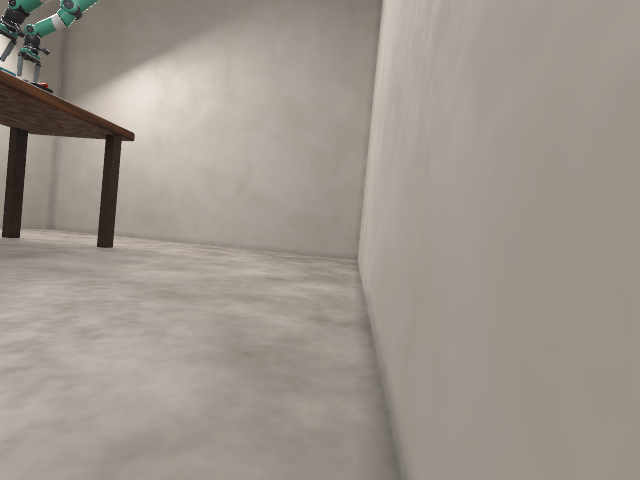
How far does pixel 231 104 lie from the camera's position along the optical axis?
3308mm

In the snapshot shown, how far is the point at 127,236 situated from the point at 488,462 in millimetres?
3825

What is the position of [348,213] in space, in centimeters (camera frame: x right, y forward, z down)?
(26.4, 321.1, -24.5)

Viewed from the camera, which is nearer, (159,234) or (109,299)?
(109,299)

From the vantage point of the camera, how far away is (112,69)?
3.418 m

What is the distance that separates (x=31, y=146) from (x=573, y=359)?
425.7cm

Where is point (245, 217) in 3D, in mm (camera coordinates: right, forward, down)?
(-710, 3304, -214)

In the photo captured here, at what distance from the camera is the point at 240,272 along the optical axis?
158.7cm

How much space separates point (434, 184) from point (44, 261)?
5.275 ft

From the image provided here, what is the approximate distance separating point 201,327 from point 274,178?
8.835 feet

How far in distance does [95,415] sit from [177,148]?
11.115 ft

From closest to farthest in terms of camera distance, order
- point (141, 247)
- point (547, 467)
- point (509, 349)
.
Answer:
point (547, 467)
point (509, 349)
point (141, 247)

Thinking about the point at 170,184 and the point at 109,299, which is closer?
the point at 109,299

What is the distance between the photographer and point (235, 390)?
443mm

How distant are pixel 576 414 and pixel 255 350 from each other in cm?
55.3

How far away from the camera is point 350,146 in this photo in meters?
3.204

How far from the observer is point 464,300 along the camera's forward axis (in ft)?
0.614

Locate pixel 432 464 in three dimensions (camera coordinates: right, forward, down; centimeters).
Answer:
(7.1, 21.7, 14.1)

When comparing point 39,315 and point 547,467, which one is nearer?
point 547,467

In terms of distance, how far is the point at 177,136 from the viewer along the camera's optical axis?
11.027 ft

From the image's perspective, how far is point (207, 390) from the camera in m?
0.436

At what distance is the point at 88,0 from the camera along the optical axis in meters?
1.898

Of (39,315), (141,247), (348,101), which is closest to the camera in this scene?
(39,315)
